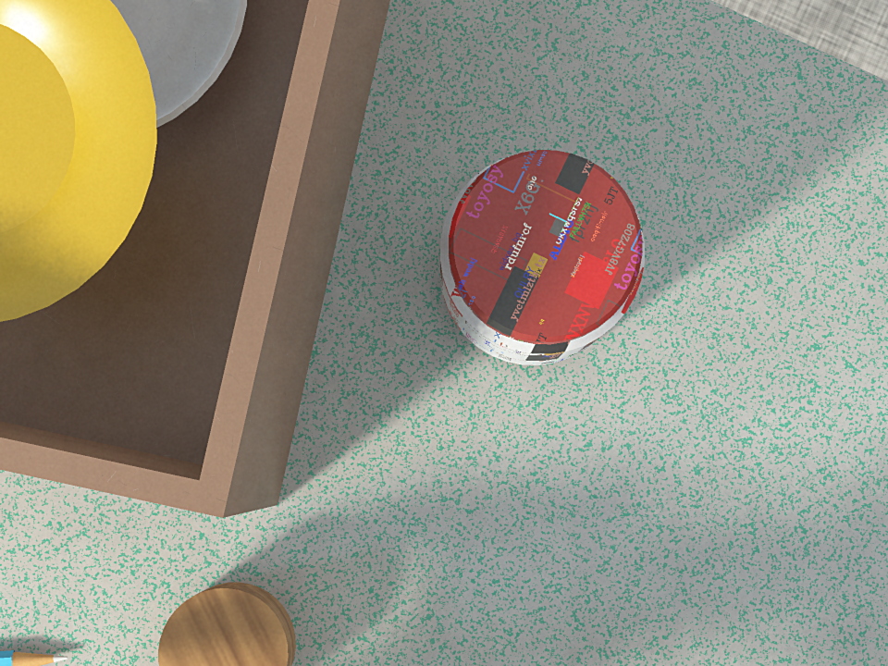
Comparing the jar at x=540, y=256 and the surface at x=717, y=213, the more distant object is the surface at x=717, y=213.
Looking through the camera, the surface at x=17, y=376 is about 68cm away.
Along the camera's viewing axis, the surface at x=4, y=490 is 68cm out.
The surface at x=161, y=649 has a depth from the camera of 64cm.
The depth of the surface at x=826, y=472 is 68cm.
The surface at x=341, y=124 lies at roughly 61cm from the camera.
